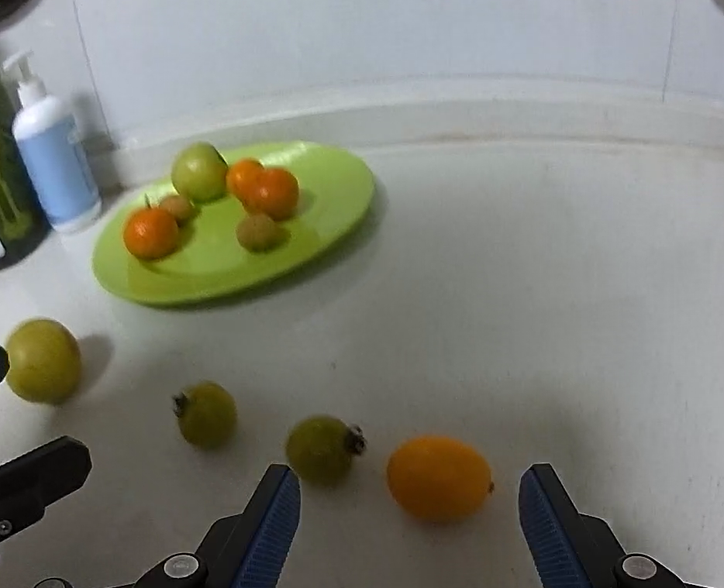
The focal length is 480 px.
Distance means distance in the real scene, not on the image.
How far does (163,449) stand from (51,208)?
31.0 cm

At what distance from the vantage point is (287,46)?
39.9 cm

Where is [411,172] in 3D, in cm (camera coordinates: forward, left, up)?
(39.8, -4.1, 10.4)

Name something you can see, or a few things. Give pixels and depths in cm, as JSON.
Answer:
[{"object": "green plate", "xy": [325, 215], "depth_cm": 32.9}, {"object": "orange", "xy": [439, 479], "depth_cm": 15.4}, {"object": "large yellow-green fruit", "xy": [43, 361], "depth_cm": 21.7}]

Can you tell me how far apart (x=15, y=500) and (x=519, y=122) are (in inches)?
18.69

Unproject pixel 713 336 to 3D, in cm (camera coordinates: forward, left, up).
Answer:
(22.0, -20.1, -2.0)

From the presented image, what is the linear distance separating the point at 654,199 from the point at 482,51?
0.683 ft

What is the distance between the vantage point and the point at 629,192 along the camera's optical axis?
35.1 cm

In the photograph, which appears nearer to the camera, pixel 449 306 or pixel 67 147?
pixel 449 306

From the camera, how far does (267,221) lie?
307mm

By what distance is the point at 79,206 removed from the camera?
395 millimetres

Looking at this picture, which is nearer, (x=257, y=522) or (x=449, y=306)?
(x=257, y=522)

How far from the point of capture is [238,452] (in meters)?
0.203

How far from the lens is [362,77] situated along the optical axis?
0.421m

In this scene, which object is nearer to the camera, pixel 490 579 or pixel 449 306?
pixel 490 579

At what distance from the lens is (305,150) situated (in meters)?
0.412

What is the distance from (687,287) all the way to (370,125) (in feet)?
1.023

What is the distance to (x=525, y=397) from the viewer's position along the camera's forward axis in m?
0.208
